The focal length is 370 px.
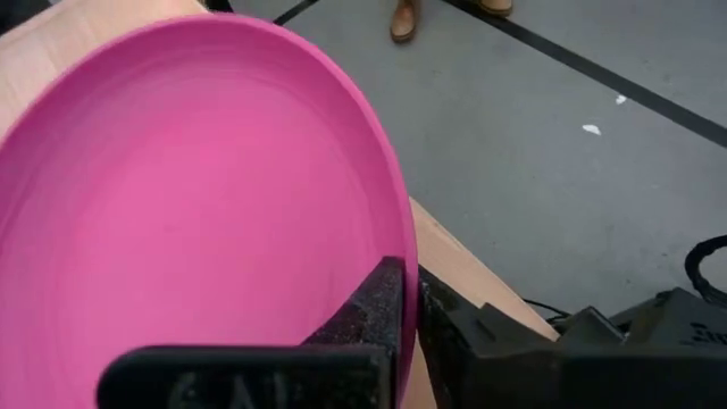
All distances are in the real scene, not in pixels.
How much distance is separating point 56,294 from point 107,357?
37 mm

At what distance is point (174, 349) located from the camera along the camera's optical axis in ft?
0.12

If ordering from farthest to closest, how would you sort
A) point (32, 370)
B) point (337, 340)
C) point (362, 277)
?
1. point (32, 370)
2. point (362, 277)
3. point (337, 340)

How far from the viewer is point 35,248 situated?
0.520 ft

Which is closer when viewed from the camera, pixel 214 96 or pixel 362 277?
pixel 362 277

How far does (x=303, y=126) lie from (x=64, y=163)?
111 millimetres

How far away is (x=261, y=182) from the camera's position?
14.4cm

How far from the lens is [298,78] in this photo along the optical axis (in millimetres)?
133

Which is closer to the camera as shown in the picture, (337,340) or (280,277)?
(337,340)

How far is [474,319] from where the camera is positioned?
6.7cm

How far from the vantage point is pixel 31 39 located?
0.983ft

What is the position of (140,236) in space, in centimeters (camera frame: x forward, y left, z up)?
(15.4, 9.5, -1.3)

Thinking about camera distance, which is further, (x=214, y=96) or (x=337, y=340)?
(x=214, y=96)

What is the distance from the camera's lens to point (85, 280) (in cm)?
15.6

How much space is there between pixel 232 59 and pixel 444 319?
12.5cm

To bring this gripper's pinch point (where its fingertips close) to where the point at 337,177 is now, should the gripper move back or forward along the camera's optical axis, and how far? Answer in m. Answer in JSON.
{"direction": "forward", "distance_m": 0.023}

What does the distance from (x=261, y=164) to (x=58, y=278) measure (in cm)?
10.4

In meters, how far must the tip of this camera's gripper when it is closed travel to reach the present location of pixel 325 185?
0.04

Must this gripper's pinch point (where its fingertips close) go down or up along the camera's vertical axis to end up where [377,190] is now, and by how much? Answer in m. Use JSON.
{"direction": "up", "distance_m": 0.023}

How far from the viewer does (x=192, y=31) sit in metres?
0.14

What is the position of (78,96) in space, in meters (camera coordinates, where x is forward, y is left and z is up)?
(0.152, 0.119, 0.045)

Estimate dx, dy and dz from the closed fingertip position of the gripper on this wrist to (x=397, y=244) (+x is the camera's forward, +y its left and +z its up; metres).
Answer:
(0.003, 0.001, 0.006)

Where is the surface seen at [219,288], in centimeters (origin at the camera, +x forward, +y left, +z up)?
(14.3, 5.6, -3.2)

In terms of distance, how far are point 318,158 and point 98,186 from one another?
10.3 cm

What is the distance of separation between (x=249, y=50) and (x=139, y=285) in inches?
4.13

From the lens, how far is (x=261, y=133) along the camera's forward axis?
5.67 inches

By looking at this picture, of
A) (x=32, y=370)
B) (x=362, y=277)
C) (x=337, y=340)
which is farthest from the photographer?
(x=32, y=370)
